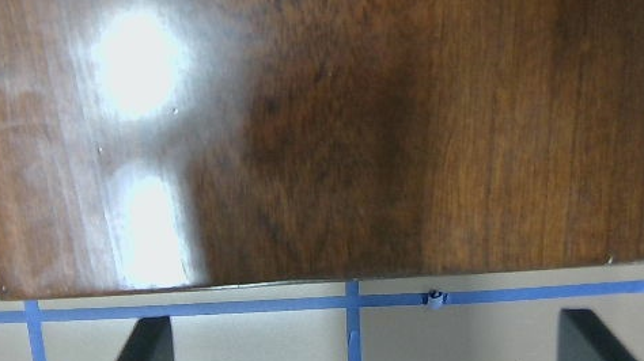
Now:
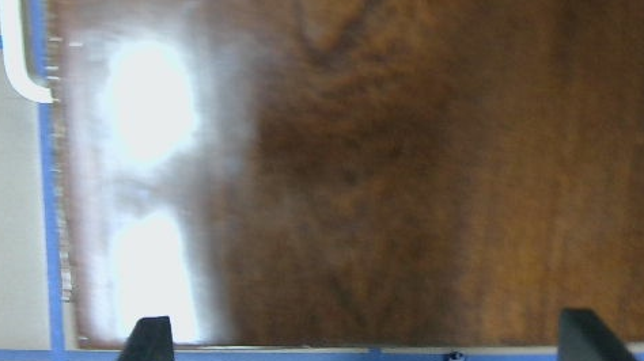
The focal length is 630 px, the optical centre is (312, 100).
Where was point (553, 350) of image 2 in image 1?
[534, 285]
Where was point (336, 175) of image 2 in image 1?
[257, 103]
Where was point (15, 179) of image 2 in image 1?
out of view
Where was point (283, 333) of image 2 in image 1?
[216, 272]
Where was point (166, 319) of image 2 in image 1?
on the gripper
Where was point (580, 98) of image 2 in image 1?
[517, 4]
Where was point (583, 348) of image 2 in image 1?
on the gripper
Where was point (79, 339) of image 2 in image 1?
[0, 291]
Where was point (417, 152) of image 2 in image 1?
[343, 73]
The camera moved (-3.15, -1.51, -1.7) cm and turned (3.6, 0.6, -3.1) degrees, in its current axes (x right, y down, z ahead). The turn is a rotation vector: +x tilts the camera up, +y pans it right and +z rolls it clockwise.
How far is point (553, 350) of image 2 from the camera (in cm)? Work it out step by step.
Match in image 1: (534, 285)
Lens distortion: small
With the camera's turn undone = (534, 285) rotated by (-3.6, -0.6, 3.1) degrees = (520, 340)
Shift in x = 520 - 553 = -33 px
Pixels from centre = 520 - 312 = 208 px
Depth = (focal length · move right - pixels from centre · move ahead) / shift = (630 · (-3.15) - 208 · (-1.7)) / (-33) = (-1984.5 - (-353.6)) / (-33) = -1630.9 / (-33) = 49.4 cm
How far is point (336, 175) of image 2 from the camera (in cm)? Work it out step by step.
Match in image 1: (257, 103)
Lens distortion: small
With the camera's turn undone = (257, 103) rotated by (-3.6, -0.6, 3.1) degrees = (249, 139)
Shift in x = 249 - 336 = -87 px
Pixels from centre = 249 - 312 = -63 px
Depth = (focal length · move right - pixels from centre · move ahead) / shift = (630 · (-3.15) - (-63) · (-1.7)) / (-87) = (-1984.5 - 107.1) / (-87) = -2091.6 / (-87) = 24.0 cm
